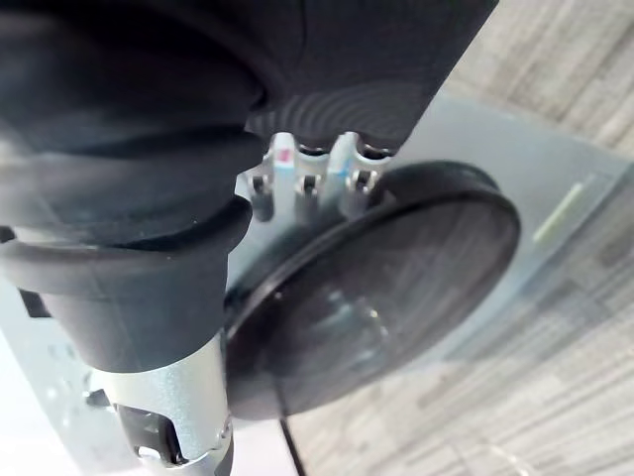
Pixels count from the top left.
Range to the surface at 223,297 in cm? 8.6 centimeters
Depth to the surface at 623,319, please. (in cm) 53.4 centimeters
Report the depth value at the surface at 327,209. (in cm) 23.8 centimeters
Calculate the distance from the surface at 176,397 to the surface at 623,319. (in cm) 75.8 centimeters
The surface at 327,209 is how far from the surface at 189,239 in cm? 17.9 centimeters
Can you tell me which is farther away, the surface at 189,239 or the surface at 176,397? the surface at 176,397
